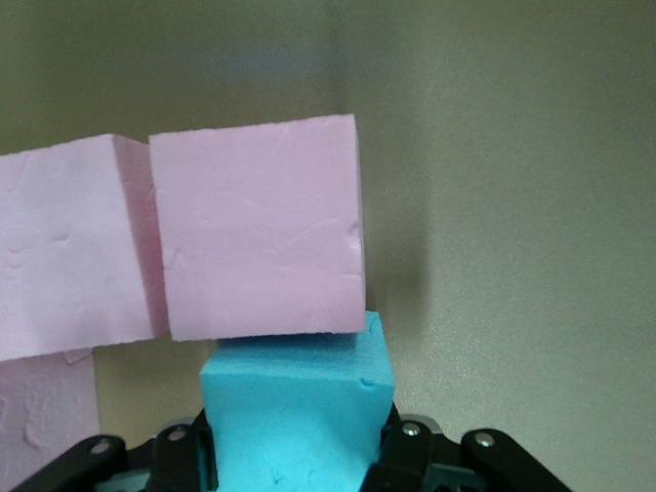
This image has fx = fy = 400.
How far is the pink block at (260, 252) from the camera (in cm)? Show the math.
Actual size: about 5.9 cm
Edge pixels: (252, 126), (266, 333)
Apparent size = sqrt((266 - 252)^2 + (333 - 126)^2) = 207 px
Depth = focal length * actual size / apparent size = 400 * 5.9 / 207 = 11.4 cm
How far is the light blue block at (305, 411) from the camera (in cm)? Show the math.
Actual size: about 5.6 cm
Edge pixels: (212, 428), (391, 396)
Apparent size = sqrt((391 - 212)^2 + (428 - 396)^2) = 182 px
Depth = focal length * actual size / apparent size = 400 * 5.6 / 182 = 12.3 cm
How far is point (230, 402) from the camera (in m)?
0.12
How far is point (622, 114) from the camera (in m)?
0.16
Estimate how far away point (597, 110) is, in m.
0.16
